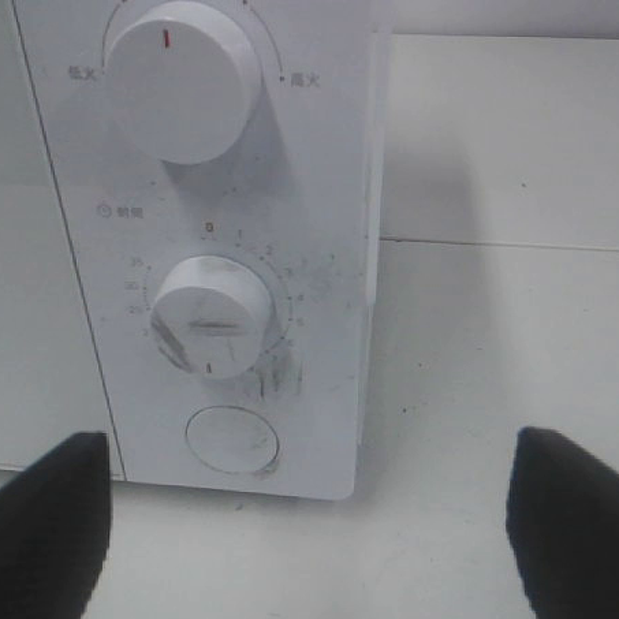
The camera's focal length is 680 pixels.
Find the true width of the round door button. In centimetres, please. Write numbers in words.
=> four centimetres
